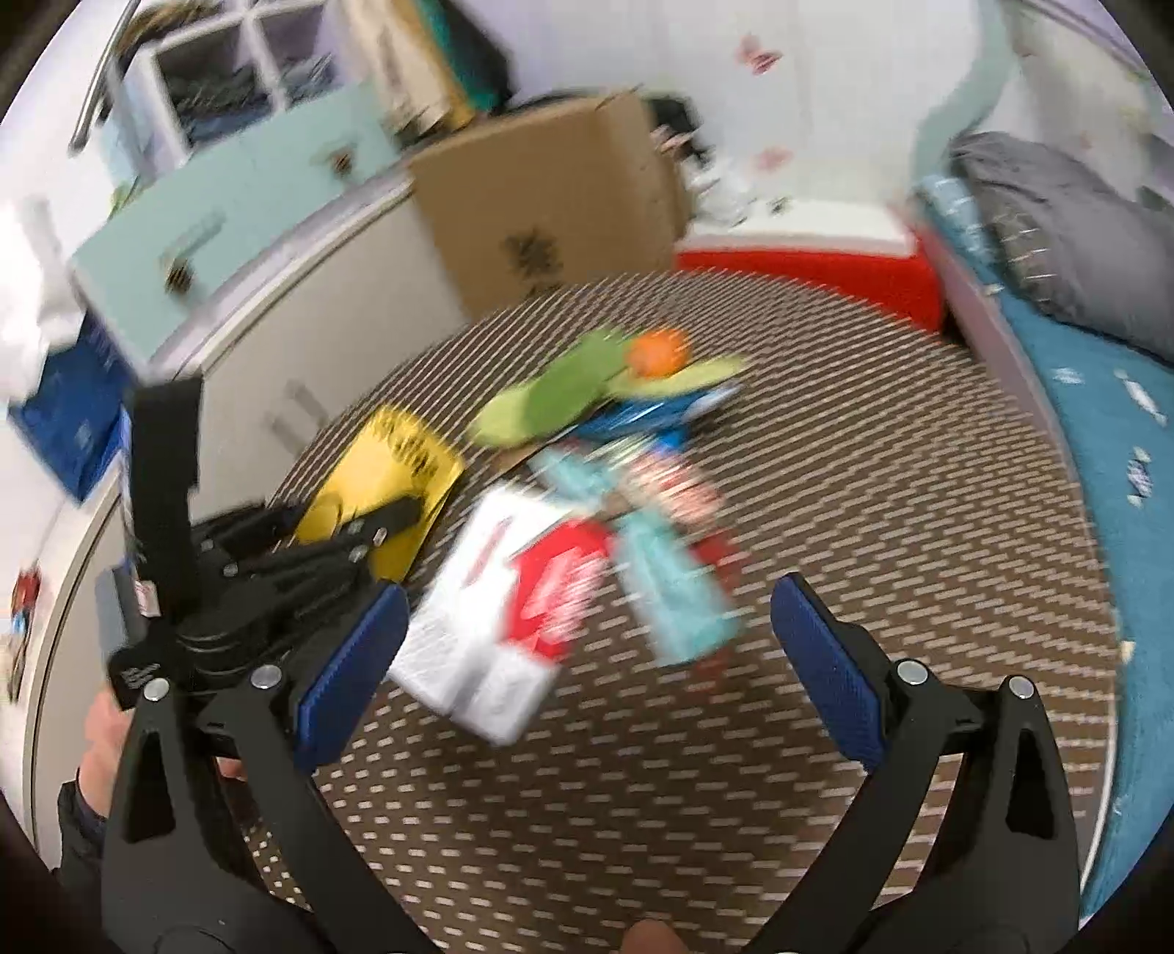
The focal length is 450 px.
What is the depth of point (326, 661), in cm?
7.2
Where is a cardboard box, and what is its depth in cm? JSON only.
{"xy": [540, 200], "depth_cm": 72.7}
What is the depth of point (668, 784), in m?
0.128
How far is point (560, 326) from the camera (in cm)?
33.8
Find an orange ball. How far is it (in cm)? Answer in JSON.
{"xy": [658, 352], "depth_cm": 23.1}
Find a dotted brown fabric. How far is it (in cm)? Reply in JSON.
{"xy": [870, 461], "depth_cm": 19.4}
